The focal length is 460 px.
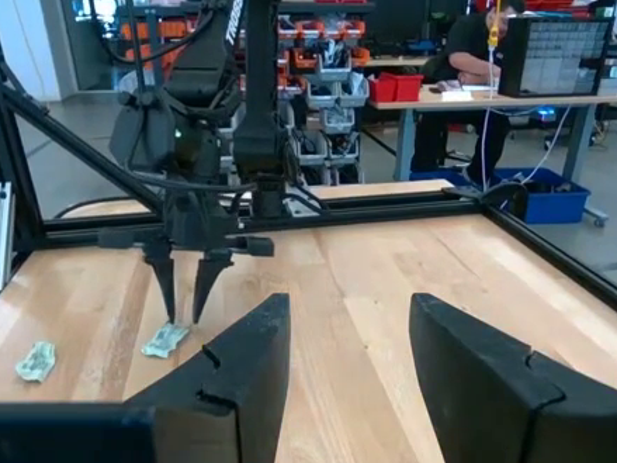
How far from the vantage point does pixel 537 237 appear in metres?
0.66

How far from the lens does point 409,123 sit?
2.57m

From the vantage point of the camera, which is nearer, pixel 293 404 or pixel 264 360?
pixel 264 360

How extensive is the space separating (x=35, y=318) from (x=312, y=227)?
403 millimetres

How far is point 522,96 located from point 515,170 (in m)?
0.80

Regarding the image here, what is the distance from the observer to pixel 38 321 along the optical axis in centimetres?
50.2

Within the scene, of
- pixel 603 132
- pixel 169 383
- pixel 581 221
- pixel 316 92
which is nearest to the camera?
pixel 169 383

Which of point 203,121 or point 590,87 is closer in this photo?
point 203,121

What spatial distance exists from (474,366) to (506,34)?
269.0cm

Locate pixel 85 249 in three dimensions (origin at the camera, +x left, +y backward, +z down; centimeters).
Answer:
(32.9, -66.2, 2.7)

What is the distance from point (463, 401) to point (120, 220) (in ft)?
2.33

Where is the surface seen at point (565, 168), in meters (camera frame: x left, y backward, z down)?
(-1.697, -2.993, -0.417)

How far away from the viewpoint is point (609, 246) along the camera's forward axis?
2.51 m

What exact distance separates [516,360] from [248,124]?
24.44 inches

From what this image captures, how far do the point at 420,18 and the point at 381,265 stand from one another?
4.34 meters

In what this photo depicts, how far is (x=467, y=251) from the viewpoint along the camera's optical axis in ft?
2.15

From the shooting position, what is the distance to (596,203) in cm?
309.3

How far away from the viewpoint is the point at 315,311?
522 mm

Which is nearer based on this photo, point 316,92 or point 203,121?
point 203,121

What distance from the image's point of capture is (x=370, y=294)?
0.55 meters

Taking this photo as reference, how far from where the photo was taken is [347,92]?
7.372 ft

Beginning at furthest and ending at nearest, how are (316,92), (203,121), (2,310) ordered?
(316,92) → (2,310) → (203,121)

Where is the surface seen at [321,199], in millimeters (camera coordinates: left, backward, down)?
(-22, -818, -58)
